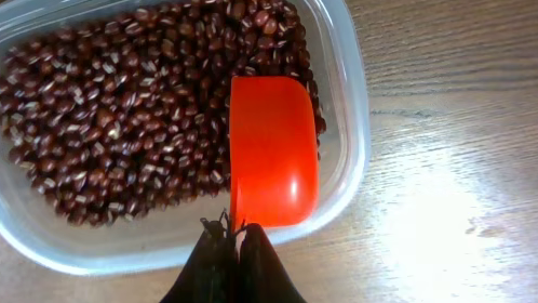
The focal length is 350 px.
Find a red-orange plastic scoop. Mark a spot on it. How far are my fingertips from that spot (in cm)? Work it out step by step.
Where the fingertips would meet: pixel (239, 240), depth ≈ 9.5 cm
Red-orange plastic scoop: pixel (276, 183), depth ≈ 11.4 cm
Ahead = object depth - fingertip depth = 11.4 - 9.5 = 1.9 cm
Right of the fingertips ≈ 1.2 cm
Down from the fingertips ≈ -1.2 cm
Distance = √(ahead² + right² + down²) = √(1.9² + 1.2² + (-1.2)²) = 2.5 cm
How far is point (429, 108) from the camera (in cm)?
19.9
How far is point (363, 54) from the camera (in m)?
0.19
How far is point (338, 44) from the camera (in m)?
0.12
